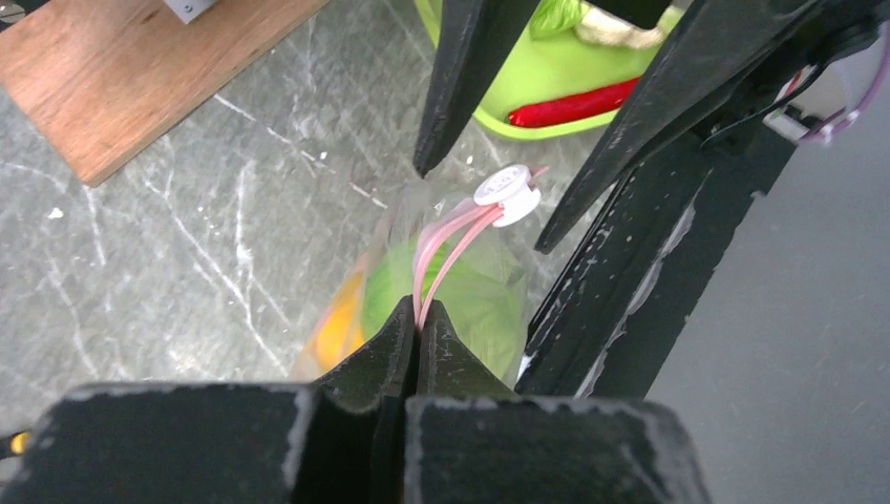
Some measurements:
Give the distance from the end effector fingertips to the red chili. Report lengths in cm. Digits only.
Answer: 34.1
